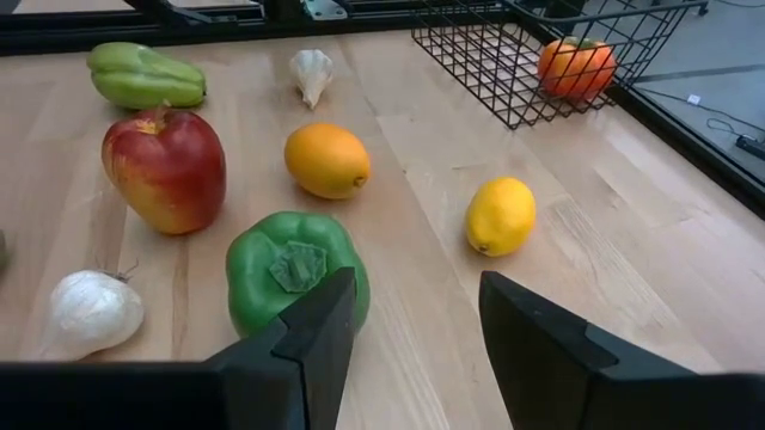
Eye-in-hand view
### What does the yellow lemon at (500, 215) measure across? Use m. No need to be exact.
0.05 m

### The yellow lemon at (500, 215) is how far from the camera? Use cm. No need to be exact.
28 cm

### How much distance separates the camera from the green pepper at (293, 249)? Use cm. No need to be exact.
20 cm

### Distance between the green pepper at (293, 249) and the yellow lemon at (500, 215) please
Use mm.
151 mm

